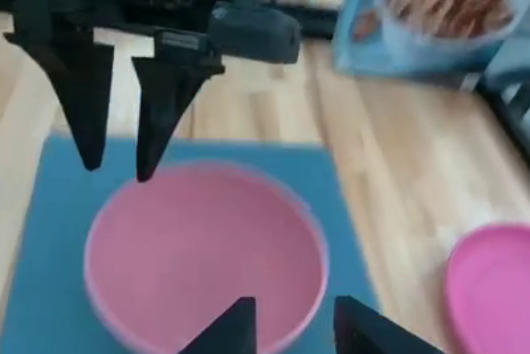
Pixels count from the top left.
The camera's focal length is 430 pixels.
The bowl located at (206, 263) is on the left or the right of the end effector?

left

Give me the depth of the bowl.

approximately 307 mm

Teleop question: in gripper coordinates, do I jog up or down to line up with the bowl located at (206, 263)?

down

